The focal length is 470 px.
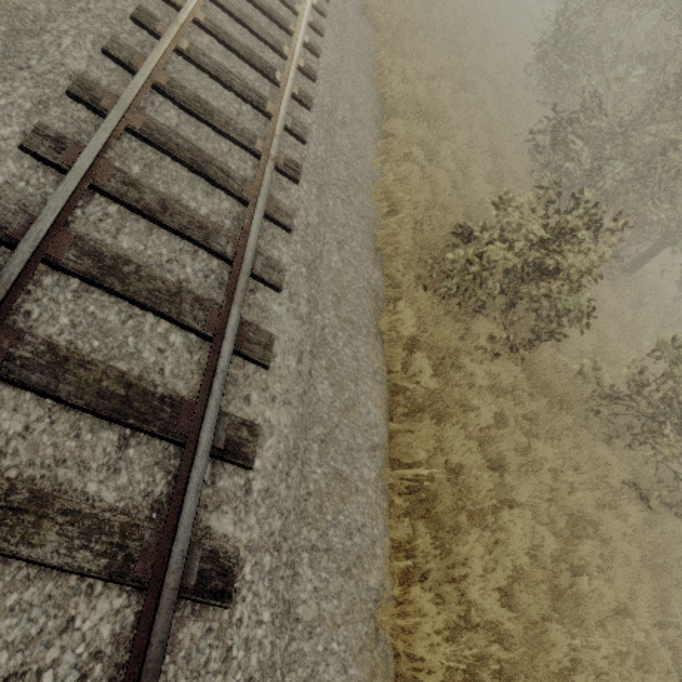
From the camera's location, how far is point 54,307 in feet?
10.6

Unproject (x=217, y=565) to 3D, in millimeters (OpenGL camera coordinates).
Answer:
(-818, -1481, -2916)

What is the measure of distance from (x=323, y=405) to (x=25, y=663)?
3.06 m

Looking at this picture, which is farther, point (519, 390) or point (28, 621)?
point (519, 390)

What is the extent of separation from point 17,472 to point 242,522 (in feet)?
4.88

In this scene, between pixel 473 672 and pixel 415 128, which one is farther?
pixel 415 128

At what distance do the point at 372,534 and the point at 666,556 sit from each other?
19.8ft

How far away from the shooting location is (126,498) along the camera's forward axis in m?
2.84

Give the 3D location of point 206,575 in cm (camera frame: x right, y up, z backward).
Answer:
(-87, -151, -284)

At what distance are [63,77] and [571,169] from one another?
1061cm

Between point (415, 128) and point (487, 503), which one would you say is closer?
point (487, 503)

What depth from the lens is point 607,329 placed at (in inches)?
461

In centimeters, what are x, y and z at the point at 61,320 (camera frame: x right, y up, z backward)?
(-199, 14, -321)

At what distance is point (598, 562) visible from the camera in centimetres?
647

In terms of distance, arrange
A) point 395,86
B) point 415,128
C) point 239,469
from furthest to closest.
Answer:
point 395,86, point 415,128, point 239,469

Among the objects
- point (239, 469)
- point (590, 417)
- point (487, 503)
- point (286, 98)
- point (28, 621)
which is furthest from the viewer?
point (590, 417)

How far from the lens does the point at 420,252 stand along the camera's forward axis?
28.0 feet

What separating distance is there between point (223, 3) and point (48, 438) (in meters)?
7.30

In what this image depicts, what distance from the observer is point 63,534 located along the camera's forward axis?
2.46 meters

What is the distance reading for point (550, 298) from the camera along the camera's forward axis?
25.1 ft

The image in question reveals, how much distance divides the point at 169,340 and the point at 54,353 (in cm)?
89

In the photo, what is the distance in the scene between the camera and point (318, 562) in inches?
143

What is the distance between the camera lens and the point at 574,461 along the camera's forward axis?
312 inches
